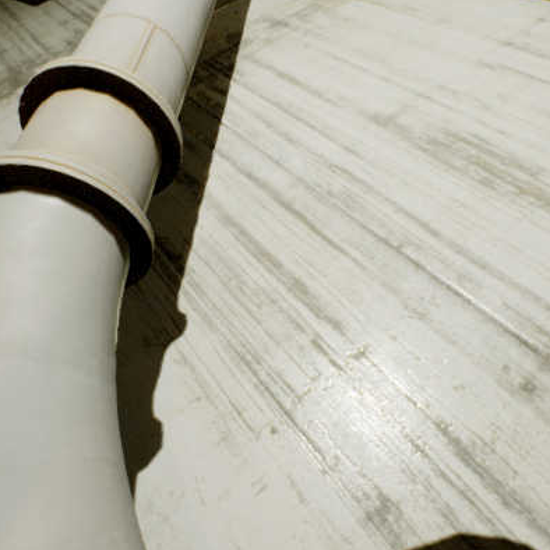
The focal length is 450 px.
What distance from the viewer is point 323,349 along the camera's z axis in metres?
2.22

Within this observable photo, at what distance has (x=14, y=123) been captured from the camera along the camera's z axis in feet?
13.0

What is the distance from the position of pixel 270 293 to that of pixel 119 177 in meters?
1.19

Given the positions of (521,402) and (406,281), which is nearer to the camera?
(521,402)

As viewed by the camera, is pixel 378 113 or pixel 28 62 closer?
pixel 378 113

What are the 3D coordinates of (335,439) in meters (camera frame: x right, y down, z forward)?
(0.25, 0.71, 1.96)

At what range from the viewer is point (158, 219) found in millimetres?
2931

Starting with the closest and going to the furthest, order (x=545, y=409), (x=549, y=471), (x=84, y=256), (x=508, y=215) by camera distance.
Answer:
(x=84, y=256)
(x=549, y=471)
(x=545, y=409)
(x=508, y=215)

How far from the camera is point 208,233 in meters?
2.79

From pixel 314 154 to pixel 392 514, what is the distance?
2219mm

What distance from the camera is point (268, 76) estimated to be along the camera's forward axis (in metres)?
3.81

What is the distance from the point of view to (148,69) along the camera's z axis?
5.77ft

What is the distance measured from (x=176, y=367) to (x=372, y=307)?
104 centimetres

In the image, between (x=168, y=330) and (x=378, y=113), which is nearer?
(x=168, y=330)

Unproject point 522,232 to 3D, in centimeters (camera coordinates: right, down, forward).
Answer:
(130, -23, 249)

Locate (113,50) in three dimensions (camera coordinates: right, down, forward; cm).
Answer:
(-64, -88, 172)

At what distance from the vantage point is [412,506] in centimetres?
178

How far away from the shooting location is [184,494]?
6.19ft

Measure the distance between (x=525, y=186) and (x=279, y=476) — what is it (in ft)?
6.91

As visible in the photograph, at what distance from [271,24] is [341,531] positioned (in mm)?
4325

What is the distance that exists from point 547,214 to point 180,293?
2.06 meters

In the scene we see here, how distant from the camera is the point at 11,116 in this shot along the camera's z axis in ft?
13.3

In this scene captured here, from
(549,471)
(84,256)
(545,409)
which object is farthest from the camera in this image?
(545,409)
